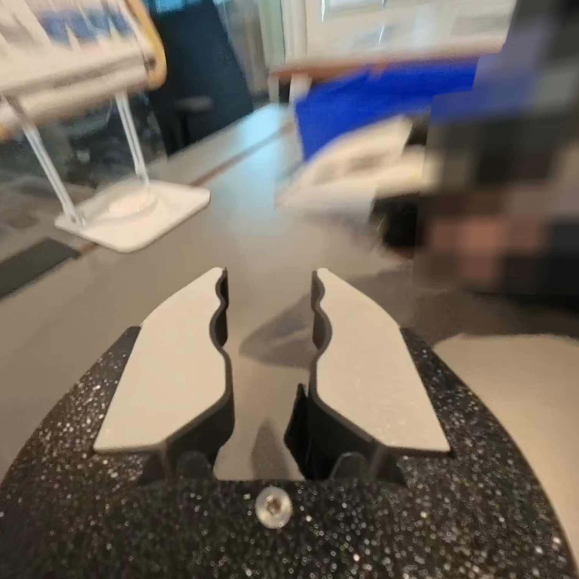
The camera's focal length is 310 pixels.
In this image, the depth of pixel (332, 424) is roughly 7.0 cm.
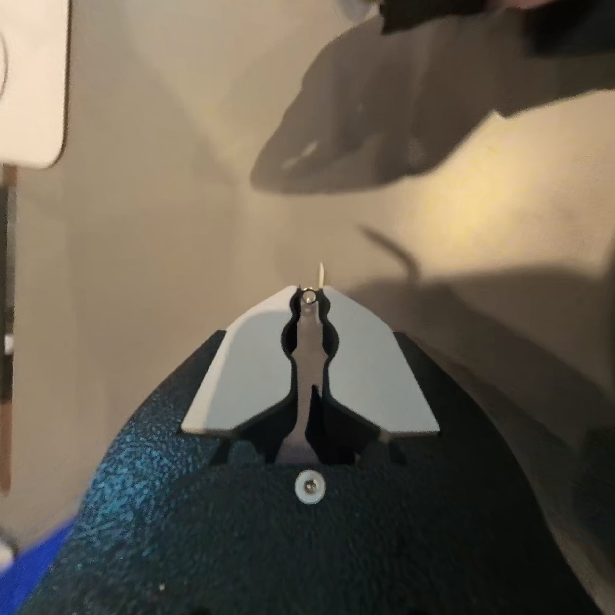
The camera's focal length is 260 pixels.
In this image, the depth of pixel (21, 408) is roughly 30.4 cm.
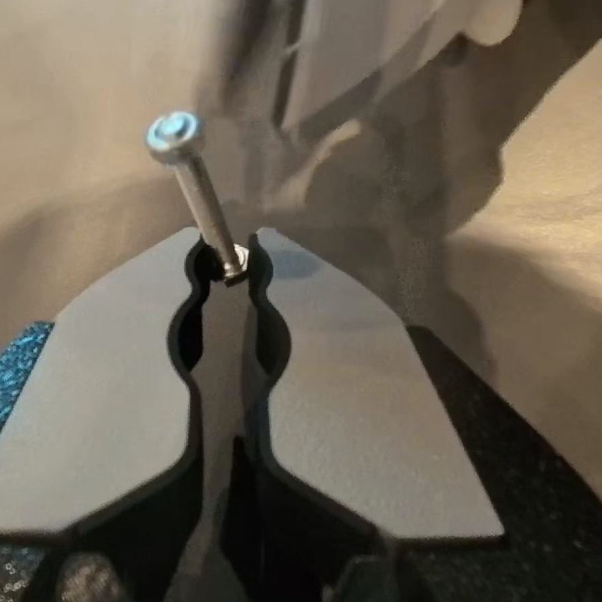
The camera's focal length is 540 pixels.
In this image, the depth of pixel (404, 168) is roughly 16.8 cm.
